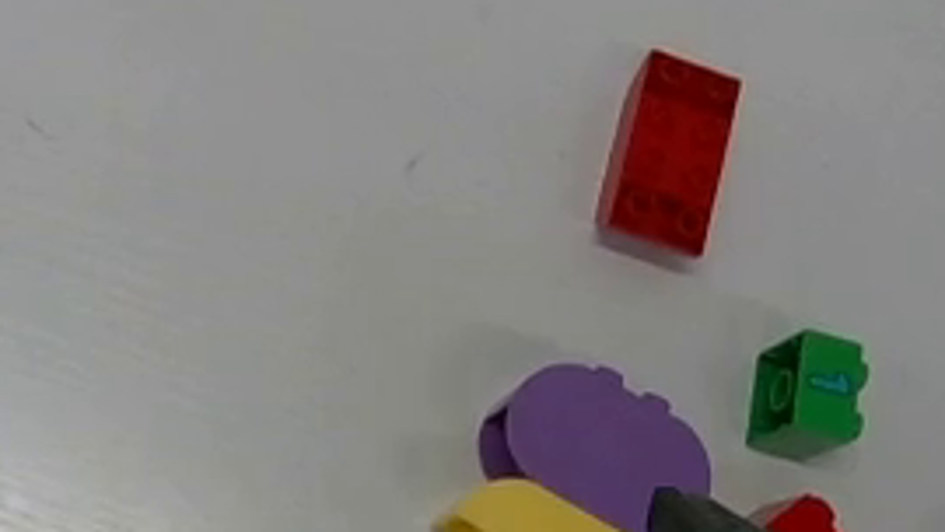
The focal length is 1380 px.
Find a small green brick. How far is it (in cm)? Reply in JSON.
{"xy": [810, 393], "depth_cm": 40.5}
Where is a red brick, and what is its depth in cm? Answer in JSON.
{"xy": [670, 152], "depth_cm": 43.1}
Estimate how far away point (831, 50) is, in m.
0.470
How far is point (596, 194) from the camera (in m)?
0.443
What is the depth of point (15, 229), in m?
0.411
